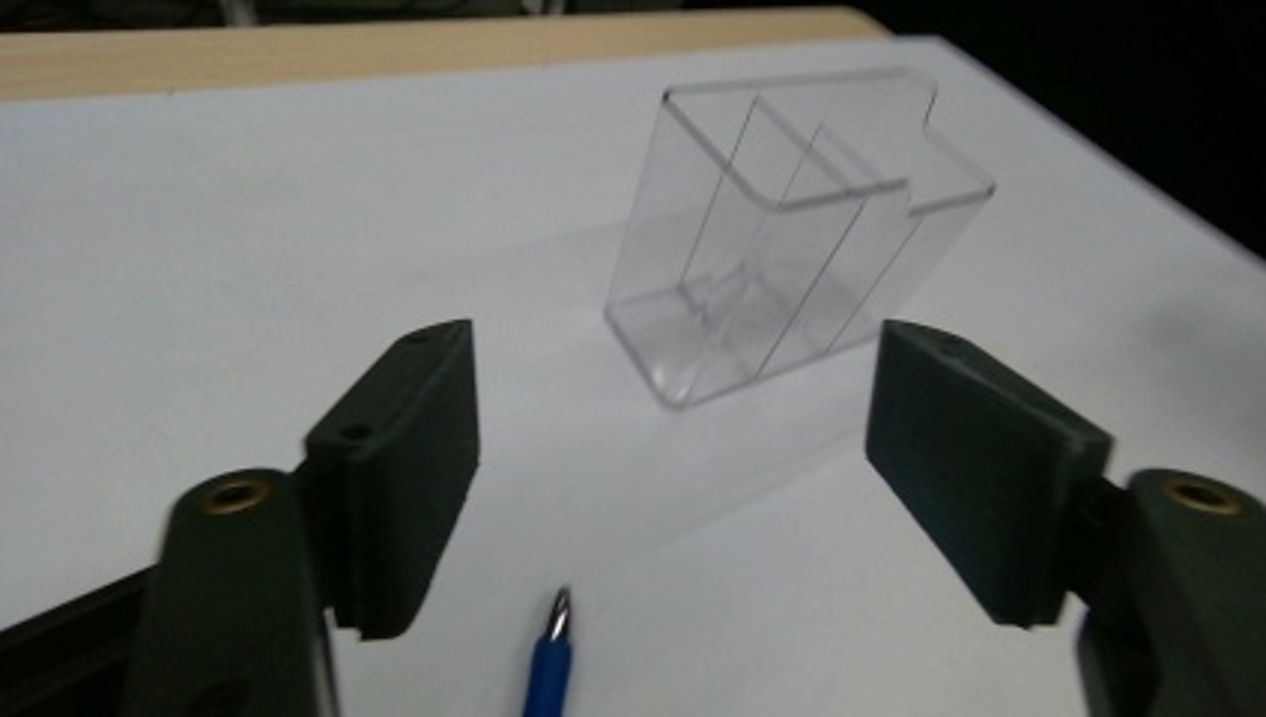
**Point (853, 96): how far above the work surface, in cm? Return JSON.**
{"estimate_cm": 9.3}

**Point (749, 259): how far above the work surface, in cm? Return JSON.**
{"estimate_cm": 8.3}

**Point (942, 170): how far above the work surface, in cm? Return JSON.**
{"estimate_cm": 8.0}

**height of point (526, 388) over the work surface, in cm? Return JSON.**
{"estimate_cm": 0.0}

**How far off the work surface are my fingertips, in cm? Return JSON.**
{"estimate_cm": 11.4}

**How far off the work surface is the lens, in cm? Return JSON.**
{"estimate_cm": 20.2}

